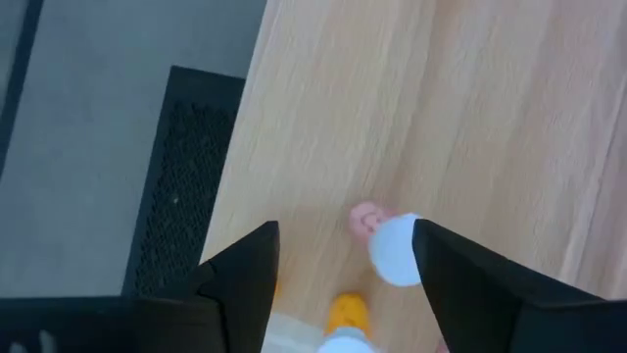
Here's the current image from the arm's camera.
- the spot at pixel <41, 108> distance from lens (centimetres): 125
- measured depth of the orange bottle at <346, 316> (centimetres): 16
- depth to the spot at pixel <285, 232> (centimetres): 18
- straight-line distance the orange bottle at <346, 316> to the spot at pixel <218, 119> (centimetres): 60
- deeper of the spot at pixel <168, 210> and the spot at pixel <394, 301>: spot at pixel <168, 210>
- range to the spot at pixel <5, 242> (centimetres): 125
